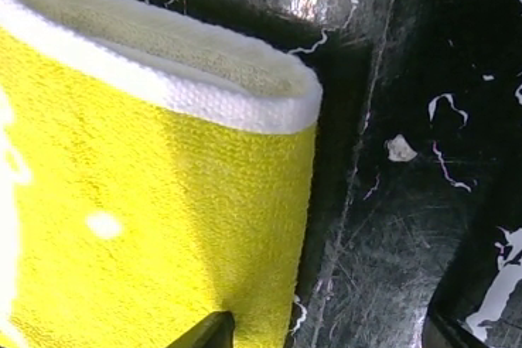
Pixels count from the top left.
### Quick one: is the towel at (94, 154) leftward of the tool tip? (Y/N)
Y

### Is the towel at (94, 154) still farther away than 4.2cm along the line the tool tip is pointing? (Y/N)
N

